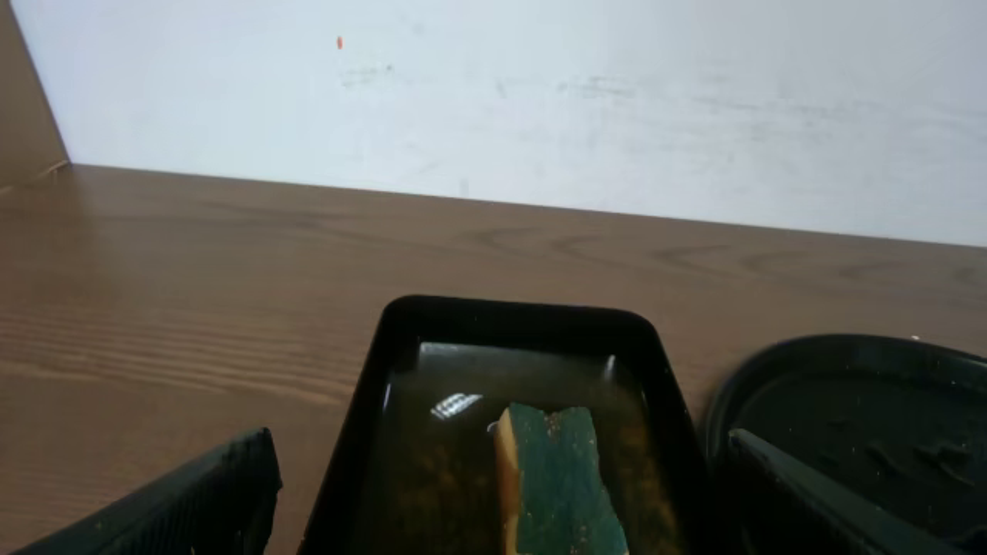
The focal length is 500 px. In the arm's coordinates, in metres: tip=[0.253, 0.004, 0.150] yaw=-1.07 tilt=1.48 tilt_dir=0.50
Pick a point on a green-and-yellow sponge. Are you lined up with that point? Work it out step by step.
Green-and-yellow sponge: at (555, 478)
Spot straight below the gripper: below the image
Error right in the image ≈ 0.040 m
Error up in the image ≈ 0.097 m
Image right, in the arm's axes = (cos(yaw), sin(yaw)) = (cos(-1.07), sin(-1.07)) = (0.480, -0.877)
Image up, in the arm's axes = (-sin(yaw), cos(yaw)) = (0.877, 0.480)
Move = error right * image right + error up * image up = 0.040 * (0.480, -0.877) + 0.097 * (0.877, 0.480) = (0.104, 0.011) m
Target = tip + move = (0.253, 0.004) + (0.104, 0.011) = (0.357, 0.015) m
Distance to move = sqrt(0.104^2 + 0.011^2) = 0.105 m
Lined up (within 0.02 m)? 0.105 >= 0.02, so no
